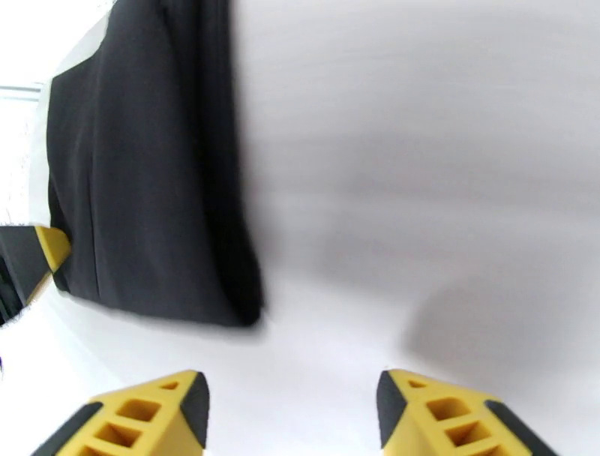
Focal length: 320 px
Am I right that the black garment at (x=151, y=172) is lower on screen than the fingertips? No.
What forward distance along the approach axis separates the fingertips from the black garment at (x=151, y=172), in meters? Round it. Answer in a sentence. Along the tool axis, the black garment at (x=151, y=172) sits beyond the tool tip by 0.06 m.
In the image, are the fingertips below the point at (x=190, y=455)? No.
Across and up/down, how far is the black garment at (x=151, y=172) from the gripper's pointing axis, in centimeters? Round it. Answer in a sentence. To line the gripper up with the black garment at (x=151, y=172) in its own frame, it should move 6 cm left and 5 cm up.
